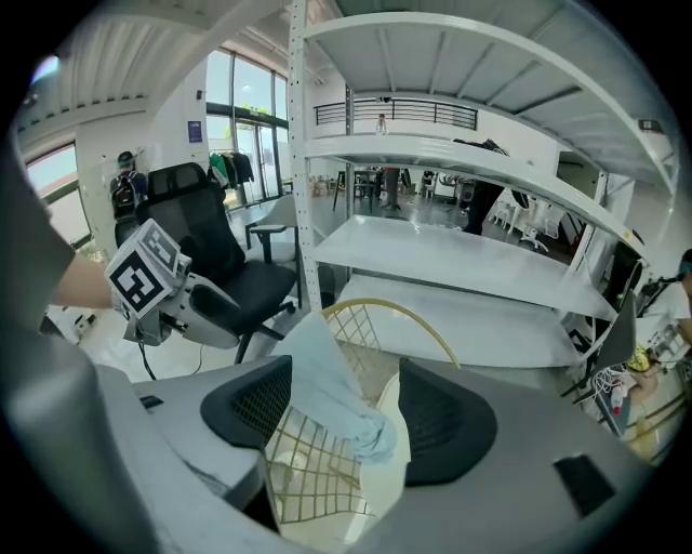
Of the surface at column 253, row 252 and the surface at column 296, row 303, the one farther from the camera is the surface at column 296, row 303.
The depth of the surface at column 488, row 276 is 49 cm.
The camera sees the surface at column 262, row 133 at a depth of 348 cm.
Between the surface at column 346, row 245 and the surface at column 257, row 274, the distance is 58 cm.
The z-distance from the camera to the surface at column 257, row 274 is 89 cm.
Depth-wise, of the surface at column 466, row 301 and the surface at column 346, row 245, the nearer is the surface at column 346, row 245.
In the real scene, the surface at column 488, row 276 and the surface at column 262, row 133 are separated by 582 cm, point to point.
